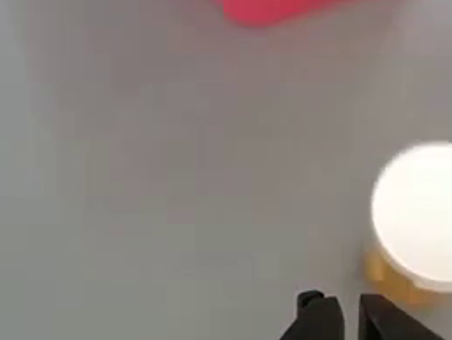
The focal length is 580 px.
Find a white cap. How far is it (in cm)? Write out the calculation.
Location: (442, 201)
Endpoints: (445, 143), (445, 291)
Size in pixels = 291 − 143 = 148 px
Real size ≈ 4.5 cm
Distance from the camera = focal length × real size ÷ size in pixels = 580 × 4.5 ÷ 148 = 17.6 cm
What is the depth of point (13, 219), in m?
0.243
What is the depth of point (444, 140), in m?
0.251
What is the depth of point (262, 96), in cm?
26.0
